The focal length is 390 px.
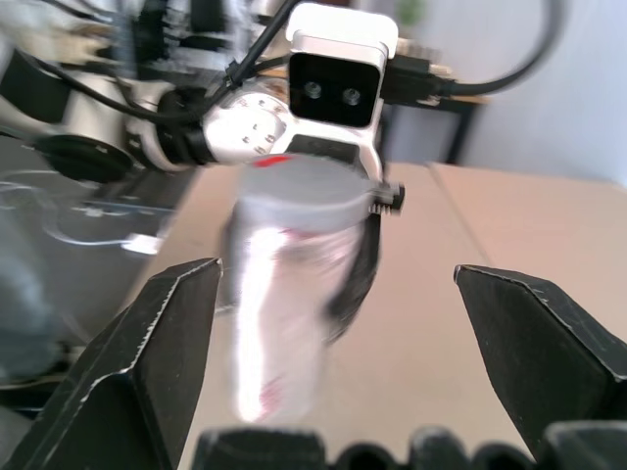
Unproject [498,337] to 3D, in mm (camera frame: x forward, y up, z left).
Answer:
(84, -23, -41)

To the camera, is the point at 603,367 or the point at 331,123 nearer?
the point at 603,367

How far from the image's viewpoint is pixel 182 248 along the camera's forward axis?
42.2cm

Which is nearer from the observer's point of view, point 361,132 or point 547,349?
point 547,349

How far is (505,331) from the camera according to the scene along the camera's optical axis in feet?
0.27

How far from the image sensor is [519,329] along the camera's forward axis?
0.251ft

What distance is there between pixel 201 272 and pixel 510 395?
7.0cm

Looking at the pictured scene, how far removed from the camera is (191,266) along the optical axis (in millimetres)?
87

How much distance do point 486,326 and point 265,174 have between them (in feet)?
0.27

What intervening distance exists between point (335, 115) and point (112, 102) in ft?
0.60

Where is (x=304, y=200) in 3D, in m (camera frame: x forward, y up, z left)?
(0.122, 0.011, 0.001)

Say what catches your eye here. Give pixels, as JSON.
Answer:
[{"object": "jar", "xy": [283, 294]}]

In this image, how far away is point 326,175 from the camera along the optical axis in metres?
0.14

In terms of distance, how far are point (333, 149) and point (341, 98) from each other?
23mm

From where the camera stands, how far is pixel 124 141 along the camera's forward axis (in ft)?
0.97

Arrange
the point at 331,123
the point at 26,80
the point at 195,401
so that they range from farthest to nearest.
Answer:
1. the point at 26,80
2. the point at 331,123
3. the point at 195,401

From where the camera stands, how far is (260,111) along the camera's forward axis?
271 millimetres

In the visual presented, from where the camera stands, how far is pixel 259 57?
255mm
